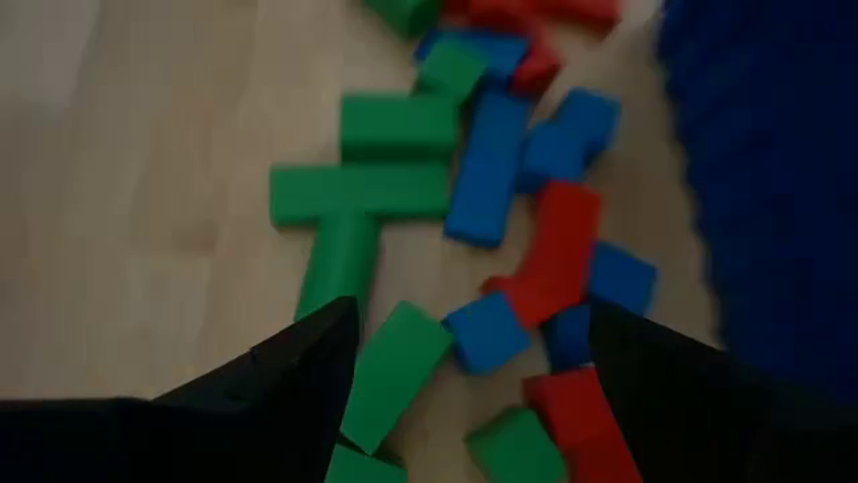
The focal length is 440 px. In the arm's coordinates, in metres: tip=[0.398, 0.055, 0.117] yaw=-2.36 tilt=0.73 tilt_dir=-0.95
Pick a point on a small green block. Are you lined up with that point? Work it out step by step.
Small green block: pixel (404, 353)
Spot straight below the gripper: (426, 355)
Error right in the image ≈ -0.011 m
Error up in the image ≈ 0.001 m
Image right, in the arm's axes = (cos(yaw), sin(yaw)) = (cos(-2.36), sin(-2.36)) = (-0.710, -0.704)
Image up, in the arm's axes = (-sin(yaw), cos(yaw)) = (0.704, -0.710)
Move = error right × image right + error up × image up = -0.011 × (-0.710, -0.704) + 0.001 × (0.704, -0.710) = (0.009, 0.007) m
Goal = tip + move = (0.398, 0.055) + (0.009, 0.007) = (0.407, 0.062) m
Length of the move = √(0.009² + 0.007²) = 0.011 m
Lined up (within 0.02 m)? 0.011 < 0.02, so yes
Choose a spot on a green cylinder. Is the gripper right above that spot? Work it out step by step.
Green cylinder: pixel (341, 269)
Spot straight below the gripper: (426, 355)
Error right in the image ≈ -0.040 m
Error up in the image ≈ 0.039 m
Image right, in the arm's axes = (cos(yaw), sin(yaw)) = (cos(-2.36), sin(-2.36)) = (-0.710, -0.704)
Image up, in the arm's axes = (-sin(yaw), cos(yaw)) = (0.704, -0.710)
Move = error right × image right + error up × image up = -0.040 × (-0.710, -0.704) + 0.039 × (0.704, -0.710) = (0.056, 0.000) m
Goal = tip + move = (0.398, 0.055) + (0.056, 0.000) = (0.454, 0.055) m
Length of the move = √(0.056² + 0.000²) = 0.056 m
Lined up (within 0.02 m)? 0.056 ≥ 0.02, so no
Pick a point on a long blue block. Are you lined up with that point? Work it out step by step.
Long blue block: pixel (624, 275)
Spot straight below the gripper: (426, 355)
Error right in the image ≈ 0.104 m
Error up in the image ≈ 0.043 m
Image right, in the arm's axes = (cos(yaw), sin(yaw)) = (cos(-2.36), sin(-2.36)) = (-0.710, -0.704)
Image up, in the arm's axes = (-sin(yaw), cos(yaw)) = (0.704, -0.710)
Move = error right × image right + error up × image up = 0.104 × (-0.710, -0.704) + 0.043 × (0.704, -0.710) = (-0.044, -0.104) m
Goal = tip + move = (0.398, 0.055) + (-0.044, -0.104) = (0.354, -0.049) m
Length of the move = √((-0.044)² + (-0.104)²) = 0.113 m
Lined up (within 0.02 m)? 0.113 ≥ 0.02, so no
